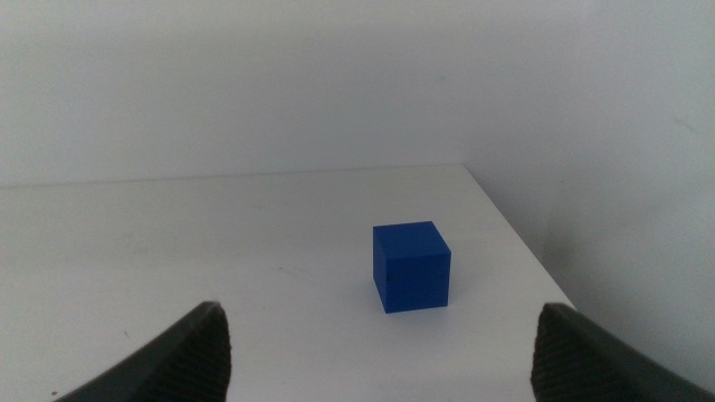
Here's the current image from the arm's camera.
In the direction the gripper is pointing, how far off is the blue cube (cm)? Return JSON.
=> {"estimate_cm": 24.8}
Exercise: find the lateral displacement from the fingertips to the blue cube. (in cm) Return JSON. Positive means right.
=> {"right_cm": 3.3}
